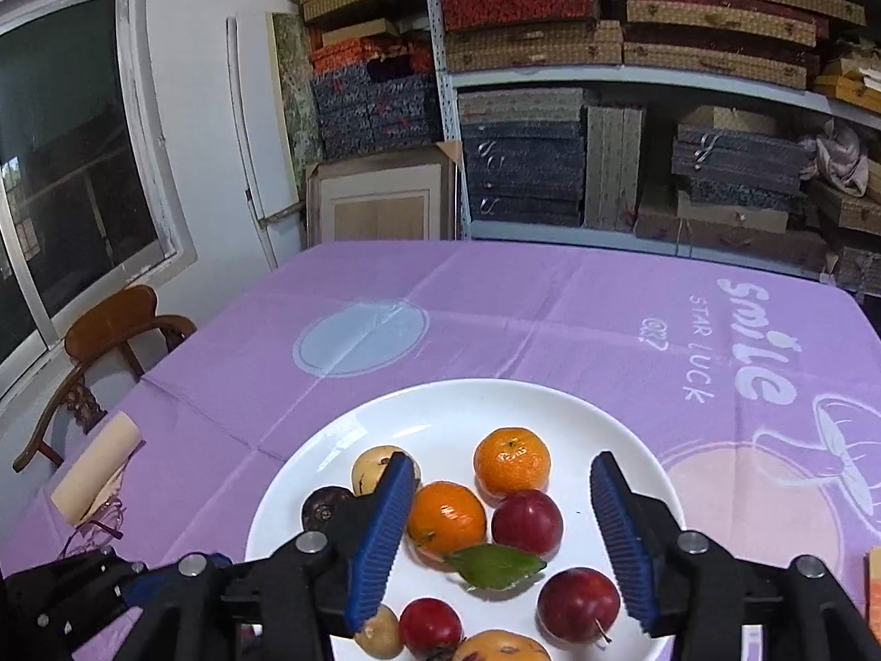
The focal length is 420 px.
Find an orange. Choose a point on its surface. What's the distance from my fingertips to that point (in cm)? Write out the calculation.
Where the fingertips would meet: at (504, 475), depth ≈ 12.9 cm
Orange: at (509, 458), depth ≈ 24.3 cm
Forward = object depth − fingertip depth = 24.3 − 12.9 = 11.4 cm
Right of the fingertips ≈ 0.4 cm
Down from the fingertips ≈ 2.2 cm
Total distance = √(forward² + right² + down²) = √(11.4² + 0.4² + 2.2²) = 11.6 cm
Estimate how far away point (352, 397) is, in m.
0.378
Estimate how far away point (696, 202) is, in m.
1.065
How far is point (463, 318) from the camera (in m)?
0.471
